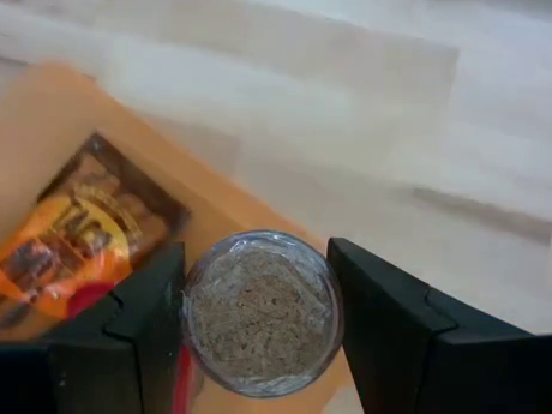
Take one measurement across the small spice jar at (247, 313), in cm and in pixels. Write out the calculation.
True size ~ 3.5 cm
Edge pixels: (183, 313), (341, 313)
Size in pixels = 341 - 183 = 158 px
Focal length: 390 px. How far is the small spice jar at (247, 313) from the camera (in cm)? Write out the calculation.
Distance = focal length * true size / size in pixels = 390 * 3.5 / 158 = 8.6 cm
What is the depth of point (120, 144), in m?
0.234
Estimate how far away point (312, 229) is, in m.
0.224
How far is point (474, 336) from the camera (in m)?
0.058
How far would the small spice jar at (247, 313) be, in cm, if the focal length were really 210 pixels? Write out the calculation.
Distance = focal length * true size / size in pixels = 210 * 3.5 / 158 = 4.7 cm
